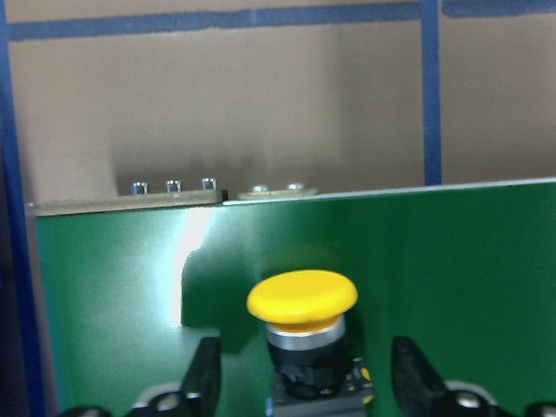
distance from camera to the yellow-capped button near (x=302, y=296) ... 15.1 cm
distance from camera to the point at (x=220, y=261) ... 17.7 cm
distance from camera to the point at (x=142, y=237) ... 17.5 cm
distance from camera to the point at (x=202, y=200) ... 17.9 cm
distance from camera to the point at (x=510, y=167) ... 23.3 cm
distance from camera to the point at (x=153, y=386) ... 18.0 cm
